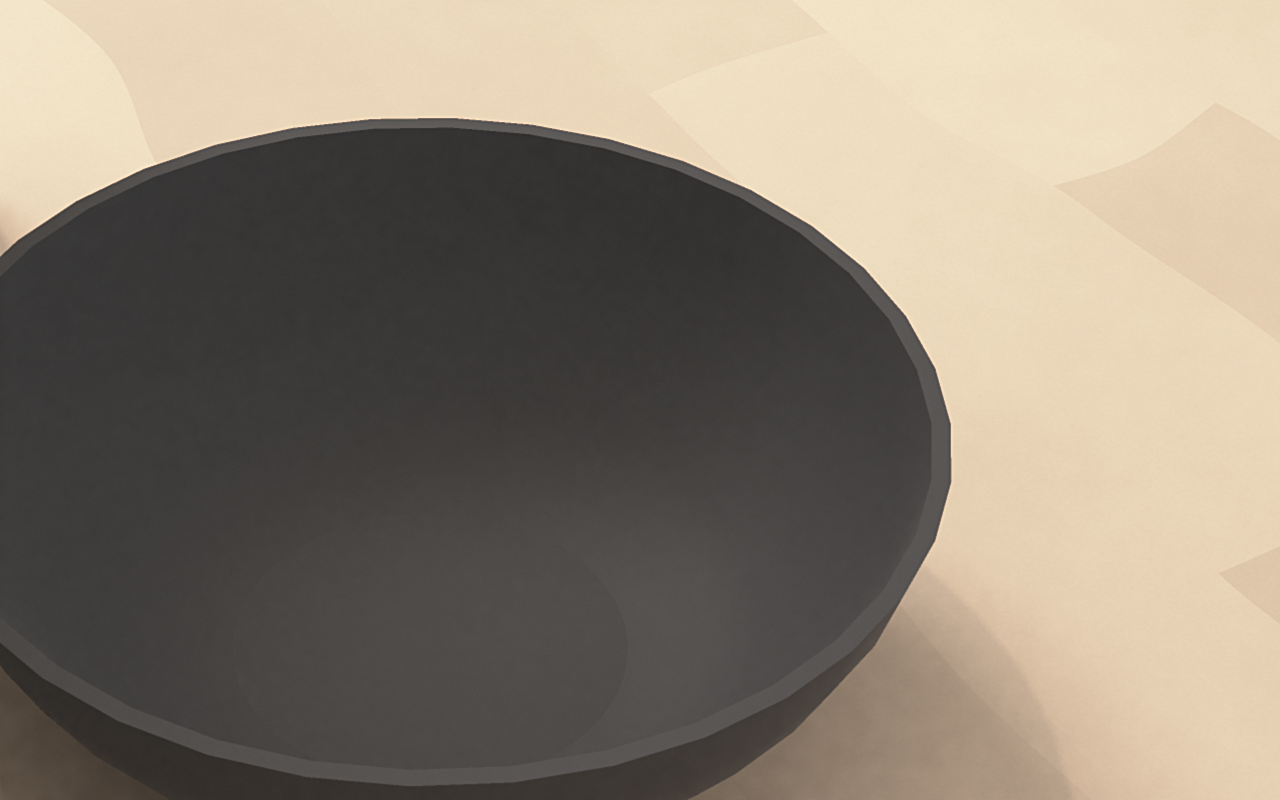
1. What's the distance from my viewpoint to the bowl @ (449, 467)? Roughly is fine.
Approx. 53 cm
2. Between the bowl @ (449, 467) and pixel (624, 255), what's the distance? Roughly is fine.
Approx. 5 cm
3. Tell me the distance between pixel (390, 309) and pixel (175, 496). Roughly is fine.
Approx. 5 cm
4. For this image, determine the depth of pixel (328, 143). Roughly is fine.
Approx. 53 cm
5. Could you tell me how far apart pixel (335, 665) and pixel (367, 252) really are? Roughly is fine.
Approx. 8 cm
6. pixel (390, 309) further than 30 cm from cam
Yep
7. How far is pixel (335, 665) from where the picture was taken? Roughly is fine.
Approx. 49 cm
